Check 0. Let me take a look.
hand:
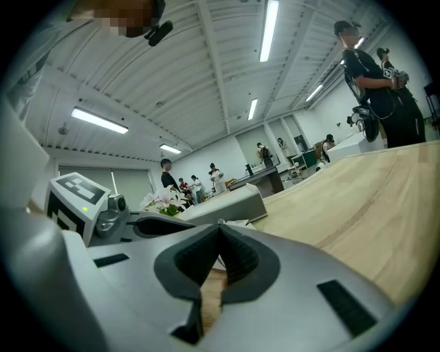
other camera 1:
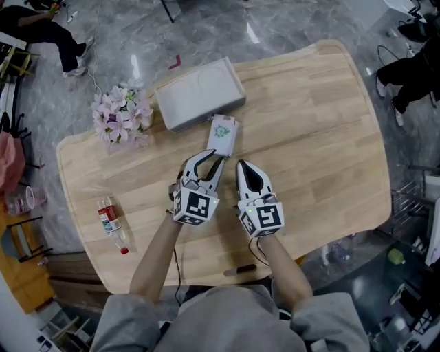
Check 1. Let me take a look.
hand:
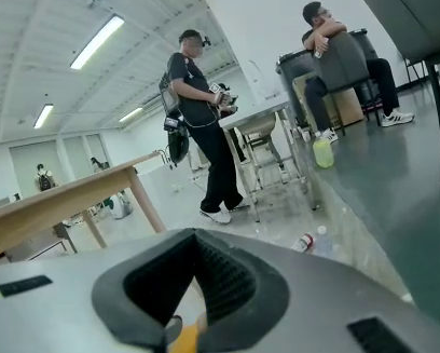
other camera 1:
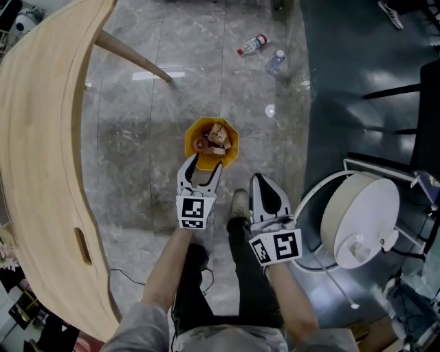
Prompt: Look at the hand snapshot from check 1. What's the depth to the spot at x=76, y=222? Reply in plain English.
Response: Along the camera's viewing axis, the spot at x=76, y=222 is 2.92 meters out.

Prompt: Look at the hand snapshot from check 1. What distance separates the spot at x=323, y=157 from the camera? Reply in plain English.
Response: Along the camera's viewing axis, the spot at x=323, y=157 is 0.90 meters out.

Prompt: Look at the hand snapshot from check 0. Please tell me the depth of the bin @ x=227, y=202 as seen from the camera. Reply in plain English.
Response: Seen from the camera, the bin @ x=227, y=202 lies at a depth of 0.26 meters.

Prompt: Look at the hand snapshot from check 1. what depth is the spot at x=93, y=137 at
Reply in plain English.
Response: The distance from the camera to the spot at x=93, y=137 is 4.04 meters.

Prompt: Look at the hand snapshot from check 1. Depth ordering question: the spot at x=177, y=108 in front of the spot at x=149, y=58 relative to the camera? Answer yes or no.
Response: Yes.

